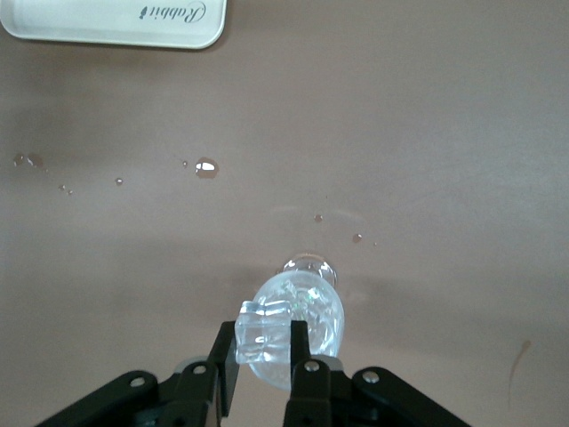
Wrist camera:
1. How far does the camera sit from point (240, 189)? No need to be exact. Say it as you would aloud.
Forty-three centimetres
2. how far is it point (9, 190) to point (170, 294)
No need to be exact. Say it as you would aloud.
Twenty-eight centimetres
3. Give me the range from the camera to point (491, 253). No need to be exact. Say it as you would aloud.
Forty centimetres
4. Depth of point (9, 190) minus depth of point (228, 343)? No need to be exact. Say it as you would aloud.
Thirty-four centimetres
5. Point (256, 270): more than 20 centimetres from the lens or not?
Yes
